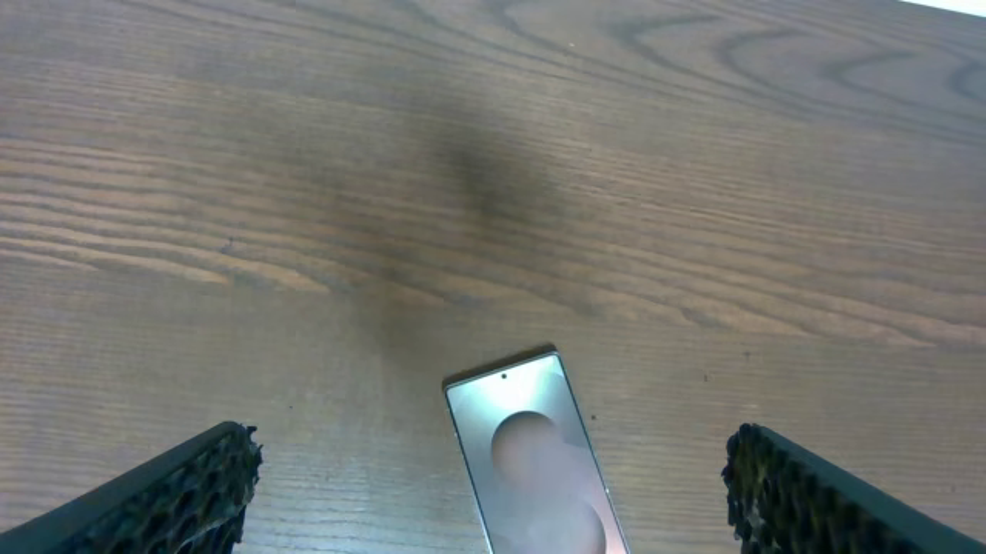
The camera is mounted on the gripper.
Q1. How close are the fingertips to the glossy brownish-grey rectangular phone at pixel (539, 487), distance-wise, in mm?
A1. 217

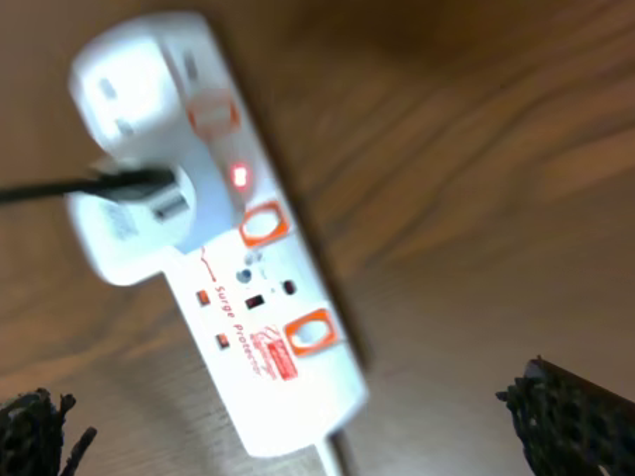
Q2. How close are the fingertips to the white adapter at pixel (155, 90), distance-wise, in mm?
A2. 164

